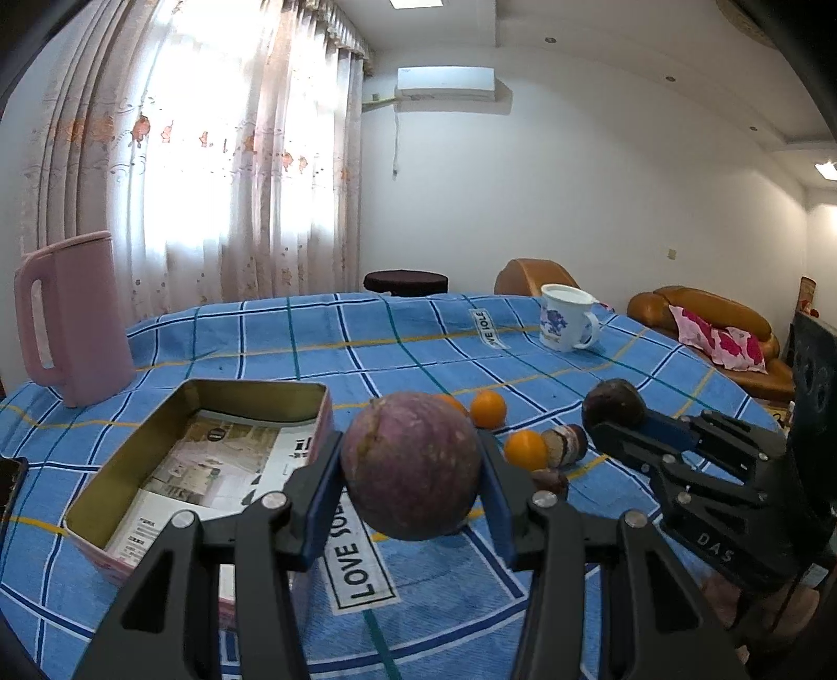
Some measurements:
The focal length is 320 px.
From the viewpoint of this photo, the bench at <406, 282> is 2128 mm away.
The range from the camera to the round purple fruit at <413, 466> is 82 mm.
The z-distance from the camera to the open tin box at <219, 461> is 221 mm.
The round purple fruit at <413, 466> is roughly 42 mm across.
